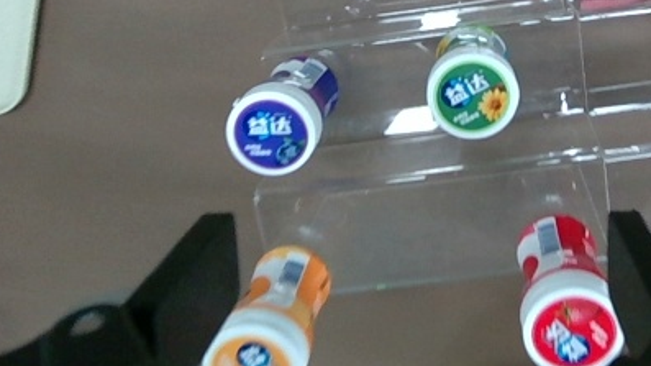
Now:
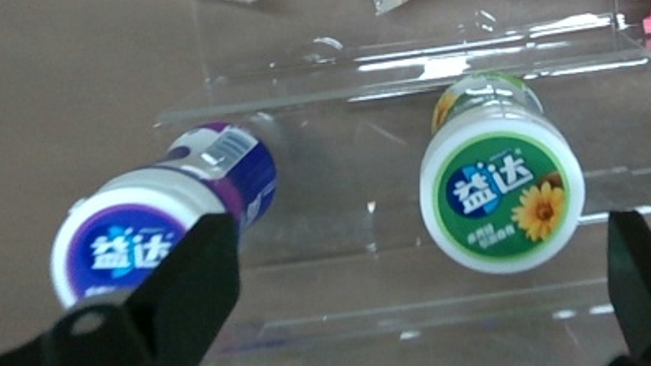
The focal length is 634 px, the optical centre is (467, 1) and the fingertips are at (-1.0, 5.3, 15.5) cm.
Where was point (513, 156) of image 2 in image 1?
[478, 73]
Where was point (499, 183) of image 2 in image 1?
[470, 88]
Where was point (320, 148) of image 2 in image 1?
[365, 72]
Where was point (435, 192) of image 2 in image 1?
[435, 94]
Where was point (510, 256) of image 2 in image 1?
[477, 129]
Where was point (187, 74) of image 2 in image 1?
[273, 24]
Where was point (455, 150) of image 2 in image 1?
[446, 70]
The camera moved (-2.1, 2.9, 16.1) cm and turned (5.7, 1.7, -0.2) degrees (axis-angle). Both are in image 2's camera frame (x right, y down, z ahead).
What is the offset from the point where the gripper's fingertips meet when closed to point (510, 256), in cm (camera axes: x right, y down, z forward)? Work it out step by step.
Match in image 1: (477, 129)
Lens distortion: small
Corrected for the turn = (477, 129) rotated by (-5.7, -1.7, 0.2) degrees = (458, 196)
Parallax in y = 196 − 256 = -60 px
Pixels from centre = 196 − 1 = 195 px
Depth = (focal length × move down − pixels from centre × move ahead) ÷ parallax = (634 × 2.9 − 195 × 16.1) ÷ (-60) = (1838.6 − 3139.5) ÷ (-60) = -1300.9 ÷ (-60) = 21.7 cm
Right of the camera = (x − centre x) × depth ÷ focal length = (510 − 467) × 21.7 ÷ 634 = 1.5 cm
Down from the camera = (y − centre y) × depth ÷ focal length = (256 − 1) × 21.7 ÷ 634 = 8.7 cm
From the fingertips = (right, down, depth) − fingertips = (1.5, 8.7, 21.7) − (-1.0, 5.3, 15.5) = (2.5, 3.4, 6.2) cm
Would closing now pinch that exact spot? no
